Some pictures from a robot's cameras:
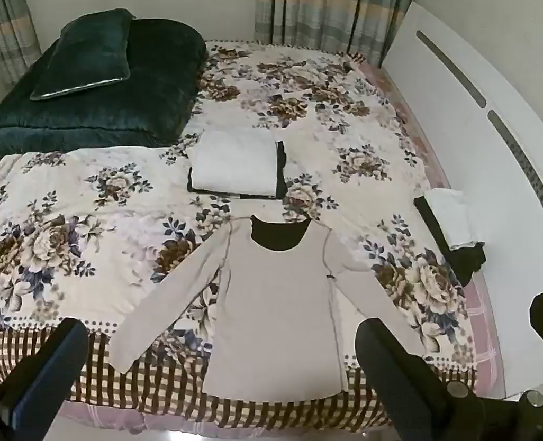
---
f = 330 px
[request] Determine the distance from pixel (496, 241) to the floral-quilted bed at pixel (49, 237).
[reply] 1392 millimeters
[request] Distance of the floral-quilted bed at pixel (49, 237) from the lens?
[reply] 791 millimeters
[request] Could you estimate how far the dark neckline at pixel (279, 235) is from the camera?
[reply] 918 millimeters
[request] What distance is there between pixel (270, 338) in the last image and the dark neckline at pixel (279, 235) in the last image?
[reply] 303 millimeters
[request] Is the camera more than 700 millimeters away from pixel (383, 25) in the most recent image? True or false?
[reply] True
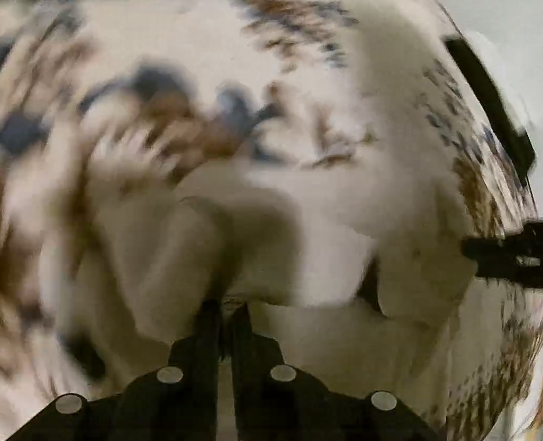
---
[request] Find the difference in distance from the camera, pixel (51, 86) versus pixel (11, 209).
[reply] 28 millimeters
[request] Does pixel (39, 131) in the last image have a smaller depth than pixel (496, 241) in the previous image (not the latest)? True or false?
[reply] True
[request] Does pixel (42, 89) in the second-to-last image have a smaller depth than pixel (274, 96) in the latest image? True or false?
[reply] False
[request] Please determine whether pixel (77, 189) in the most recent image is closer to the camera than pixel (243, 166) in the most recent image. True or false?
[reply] True
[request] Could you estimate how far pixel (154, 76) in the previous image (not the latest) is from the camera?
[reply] 1054 millimeters
